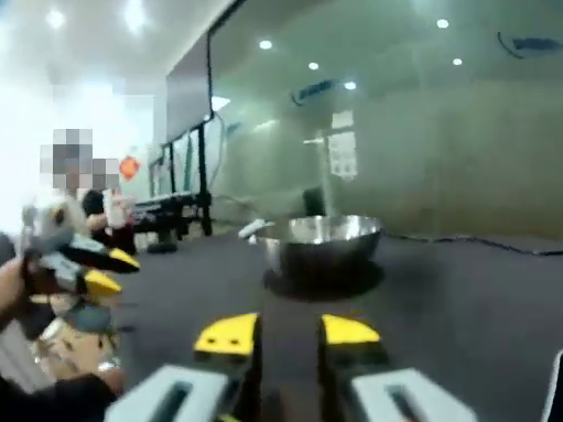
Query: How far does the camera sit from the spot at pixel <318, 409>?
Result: 11.9 centimeters.
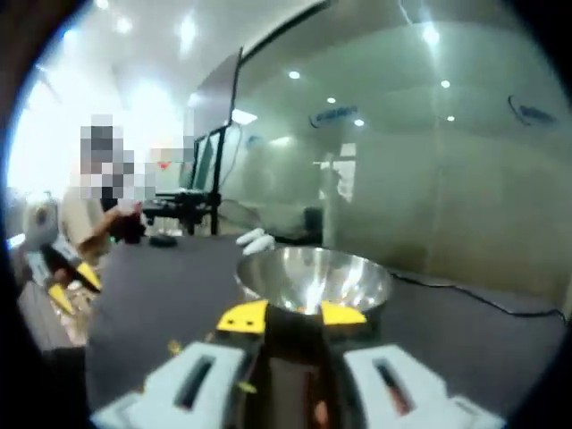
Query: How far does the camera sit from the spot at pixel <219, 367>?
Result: 4.4 centimeters.
